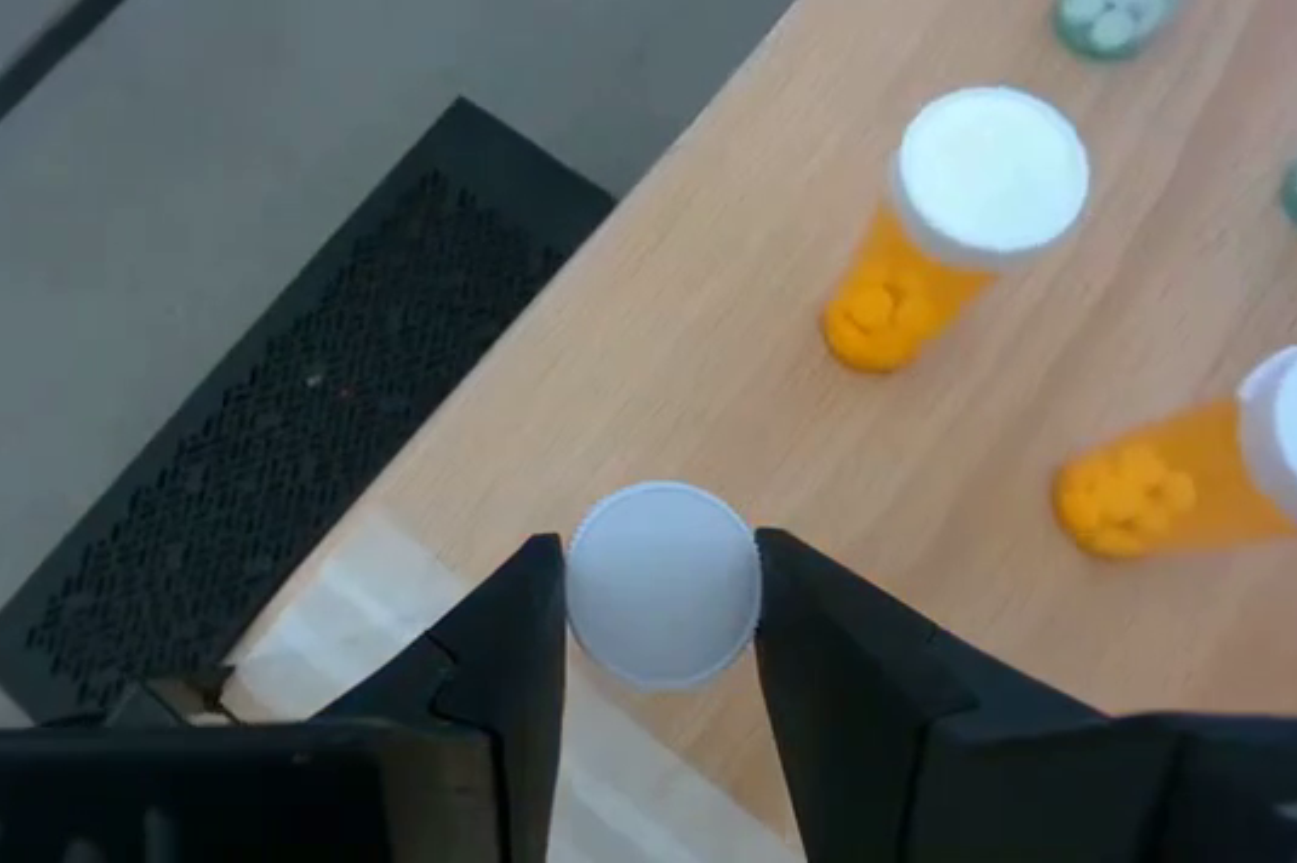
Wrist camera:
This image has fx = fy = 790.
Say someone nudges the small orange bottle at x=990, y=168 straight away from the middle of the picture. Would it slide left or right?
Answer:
right
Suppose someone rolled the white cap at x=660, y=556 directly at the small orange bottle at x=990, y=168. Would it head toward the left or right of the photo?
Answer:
right
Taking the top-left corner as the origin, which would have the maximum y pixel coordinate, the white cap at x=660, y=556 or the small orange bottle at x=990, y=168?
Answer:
the white cap
